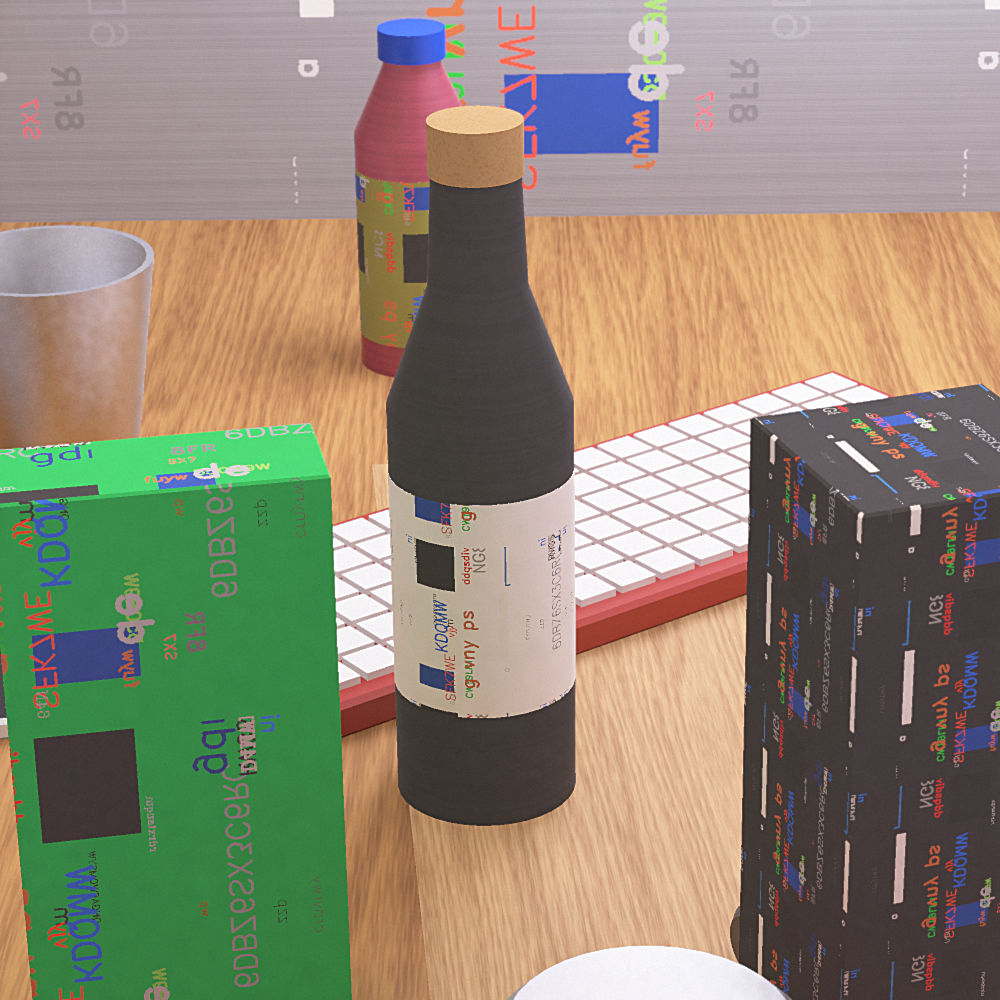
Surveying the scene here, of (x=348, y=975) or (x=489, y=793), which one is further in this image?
(x=489, y=793)

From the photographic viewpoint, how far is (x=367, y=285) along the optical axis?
134.3 cm

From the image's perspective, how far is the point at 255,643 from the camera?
2.677ft

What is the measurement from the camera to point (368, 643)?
1068 mm

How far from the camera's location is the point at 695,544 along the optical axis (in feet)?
3.742

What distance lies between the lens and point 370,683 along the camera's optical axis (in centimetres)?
104.6

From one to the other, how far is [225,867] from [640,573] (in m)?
0.314

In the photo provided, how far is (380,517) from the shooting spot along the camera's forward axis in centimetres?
116.8

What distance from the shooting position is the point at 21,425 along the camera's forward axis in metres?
1.202

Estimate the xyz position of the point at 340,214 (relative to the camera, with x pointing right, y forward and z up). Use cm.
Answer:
(-8.3, 155.8, 14.9)

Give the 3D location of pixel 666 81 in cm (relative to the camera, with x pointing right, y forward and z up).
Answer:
(8.5, 152.7, 21.4)

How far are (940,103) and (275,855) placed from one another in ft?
2.640

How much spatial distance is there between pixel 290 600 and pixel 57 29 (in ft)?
2.536

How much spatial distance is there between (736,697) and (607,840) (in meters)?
0.110

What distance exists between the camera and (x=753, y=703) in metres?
0.795

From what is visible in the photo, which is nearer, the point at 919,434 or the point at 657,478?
the point at 919,434

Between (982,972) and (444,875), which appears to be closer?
(982,972)

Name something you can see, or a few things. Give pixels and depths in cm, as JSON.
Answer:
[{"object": "bottle", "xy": [481, 503], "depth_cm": 93.5}]
